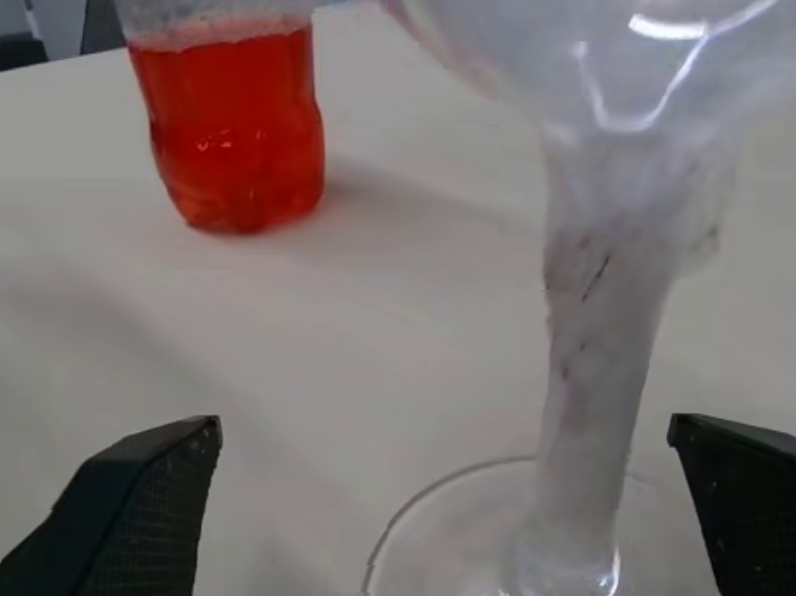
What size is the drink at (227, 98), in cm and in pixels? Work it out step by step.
Physical span ≈ 7.2 cm
Edges: (218, 20), (243, 232)
Apparent span = √((243 − 218)² + (232 − 20)²) = 213 px
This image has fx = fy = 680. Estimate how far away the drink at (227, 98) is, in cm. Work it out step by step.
Depth = focal length × physical span / apparent span = 680 × 7.2 / 213 = 23.0 cm
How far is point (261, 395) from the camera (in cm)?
18.0
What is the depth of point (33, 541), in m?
0.063
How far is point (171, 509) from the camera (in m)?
0.081
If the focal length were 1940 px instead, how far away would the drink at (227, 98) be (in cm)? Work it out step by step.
Depth = focal length × physical span / apparent span = 1940 × 7.2 / 213 = 65.6 cm
